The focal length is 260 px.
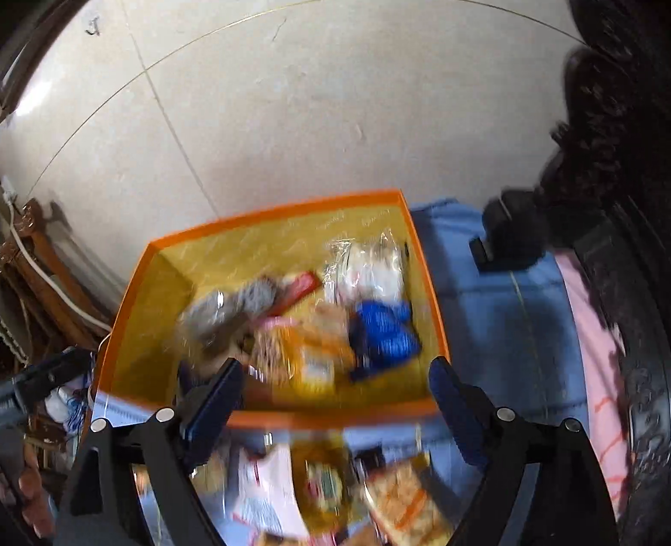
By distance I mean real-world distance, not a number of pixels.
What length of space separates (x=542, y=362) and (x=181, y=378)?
424mm

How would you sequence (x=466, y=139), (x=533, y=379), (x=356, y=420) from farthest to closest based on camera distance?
(x=466, y=139) > (x=533, y=379) > (x=356, y=420)

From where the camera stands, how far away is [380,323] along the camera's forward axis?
25.1cm

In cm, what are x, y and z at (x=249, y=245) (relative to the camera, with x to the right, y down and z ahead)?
(-10.8, -3.5, 32.1)

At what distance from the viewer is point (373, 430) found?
0.227 metres

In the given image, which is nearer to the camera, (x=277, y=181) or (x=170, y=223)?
(x=277, y=181)

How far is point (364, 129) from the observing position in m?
0.271

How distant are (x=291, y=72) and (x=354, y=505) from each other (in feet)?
1.436

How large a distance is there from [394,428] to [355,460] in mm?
51

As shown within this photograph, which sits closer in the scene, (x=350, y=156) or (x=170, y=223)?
(x=350, y=156)

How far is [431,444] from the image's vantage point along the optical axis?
0.206m

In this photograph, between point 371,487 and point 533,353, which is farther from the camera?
point 533,353

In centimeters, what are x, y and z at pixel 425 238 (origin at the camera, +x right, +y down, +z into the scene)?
(12.9, -5.0, 36.2)

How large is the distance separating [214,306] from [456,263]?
12.66 inches

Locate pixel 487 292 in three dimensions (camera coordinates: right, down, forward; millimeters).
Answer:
(194, 22, 297)

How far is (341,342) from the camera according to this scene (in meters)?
0.221

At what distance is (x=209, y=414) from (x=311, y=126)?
0.294 meters

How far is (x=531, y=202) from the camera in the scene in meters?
0.226

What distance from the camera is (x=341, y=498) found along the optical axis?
16.9 centimetres

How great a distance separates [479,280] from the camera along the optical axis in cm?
30.9

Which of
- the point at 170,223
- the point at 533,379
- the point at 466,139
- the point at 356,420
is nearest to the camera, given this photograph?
the point at 356,420

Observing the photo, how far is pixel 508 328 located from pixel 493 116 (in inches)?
10.06

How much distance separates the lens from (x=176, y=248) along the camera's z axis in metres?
0.314
